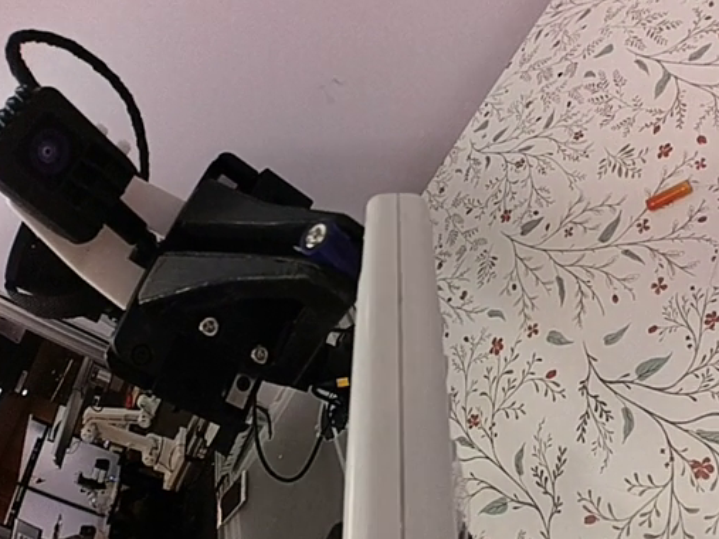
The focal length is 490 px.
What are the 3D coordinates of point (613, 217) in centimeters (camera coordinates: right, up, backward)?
(22.8, 4.9, -39.6)

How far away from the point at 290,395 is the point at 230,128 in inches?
18.59

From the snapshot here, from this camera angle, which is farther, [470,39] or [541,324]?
[470,39]

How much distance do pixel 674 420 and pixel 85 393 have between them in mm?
1107

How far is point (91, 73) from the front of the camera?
2.057ft

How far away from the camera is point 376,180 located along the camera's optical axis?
79.1cm

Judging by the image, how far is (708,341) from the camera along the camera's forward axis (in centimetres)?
26.9

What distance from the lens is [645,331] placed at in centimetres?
32.0

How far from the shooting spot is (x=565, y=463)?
1.082 feet

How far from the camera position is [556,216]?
0.465m

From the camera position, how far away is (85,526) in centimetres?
292.1

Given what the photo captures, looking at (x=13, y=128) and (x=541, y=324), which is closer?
(x=13, y=128)

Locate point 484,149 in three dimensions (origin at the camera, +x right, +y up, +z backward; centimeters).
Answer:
(17.4, 17.0, -65.3)

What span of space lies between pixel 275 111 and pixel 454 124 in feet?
0.965

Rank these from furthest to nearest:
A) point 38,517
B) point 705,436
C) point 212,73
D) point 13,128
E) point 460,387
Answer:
point 38,517 → point 212,73 → point 460,387 → point 705,436 → point 13,128

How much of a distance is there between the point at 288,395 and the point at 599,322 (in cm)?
62.5

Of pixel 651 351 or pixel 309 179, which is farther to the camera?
pixel 309 179

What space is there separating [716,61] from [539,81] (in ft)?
0.930

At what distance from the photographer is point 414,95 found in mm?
749

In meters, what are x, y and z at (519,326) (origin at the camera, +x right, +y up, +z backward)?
(0.153, -0.054, -0.445)

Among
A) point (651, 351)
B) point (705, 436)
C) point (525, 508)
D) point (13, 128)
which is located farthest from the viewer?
point (525, 508)

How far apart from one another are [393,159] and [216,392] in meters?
0.653

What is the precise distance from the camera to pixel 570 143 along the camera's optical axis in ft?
1.618
